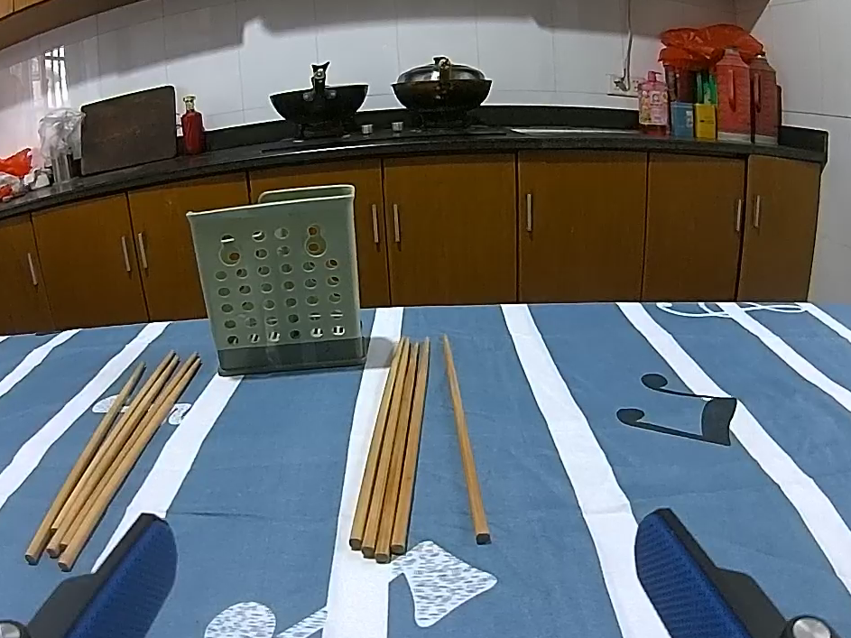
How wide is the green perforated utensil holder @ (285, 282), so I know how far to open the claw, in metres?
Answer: 0.131 metres
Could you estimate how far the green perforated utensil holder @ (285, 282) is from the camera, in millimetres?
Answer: Close to 439 millimetres.
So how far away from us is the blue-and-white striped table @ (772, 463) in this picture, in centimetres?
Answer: I'd estimate 30.2 centimetres.
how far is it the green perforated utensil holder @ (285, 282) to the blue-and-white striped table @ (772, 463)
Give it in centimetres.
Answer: They're about 38.7 centimetres apart.
